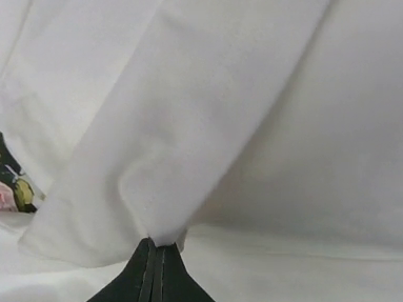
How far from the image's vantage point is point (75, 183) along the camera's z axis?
0.180m

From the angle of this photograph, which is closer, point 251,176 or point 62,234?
point 251,176

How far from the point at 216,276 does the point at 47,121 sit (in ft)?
0.335

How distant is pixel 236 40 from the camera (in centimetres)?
14.1

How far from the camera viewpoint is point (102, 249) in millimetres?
186

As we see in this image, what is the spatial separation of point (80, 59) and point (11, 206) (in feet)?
0.302

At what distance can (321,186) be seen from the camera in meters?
0.154

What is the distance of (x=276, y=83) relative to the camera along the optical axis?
143 mm

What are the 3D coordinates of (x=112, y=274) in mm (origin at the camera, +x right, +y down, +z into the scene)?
(-44, 61, 198)

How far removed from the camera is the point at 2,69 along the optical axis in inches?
7.04

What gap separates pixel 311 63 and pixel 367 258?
77 millimetres

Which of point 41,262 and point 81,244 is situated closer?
point 81,244

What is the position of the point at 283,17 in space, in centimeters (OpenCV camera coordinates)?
(2.5, -4.1, 13.5)

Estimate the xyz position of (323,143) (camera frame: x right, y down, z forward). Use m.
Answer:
(0.043, -0.002, 0.148)

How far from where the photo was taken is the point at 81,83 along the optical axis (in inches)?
6.73

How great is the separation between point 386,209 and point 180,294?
9.3cm

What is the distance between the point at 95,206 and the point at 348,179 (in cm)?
10.4

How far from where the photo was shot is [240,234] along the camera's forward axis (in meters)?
0.172

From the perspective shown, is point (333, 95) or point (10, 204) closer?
point (333, 95)

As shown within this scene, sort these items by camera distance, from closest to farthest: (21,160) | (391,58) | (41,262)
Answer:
1. (391,58)
2. (21,160)
3. (41,262)

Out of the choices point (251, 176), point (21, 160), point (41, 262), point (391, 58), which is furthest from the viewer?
point (41, 262)

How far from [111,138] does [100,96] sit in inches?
0.72

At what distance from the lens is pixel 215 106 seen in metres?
0.149
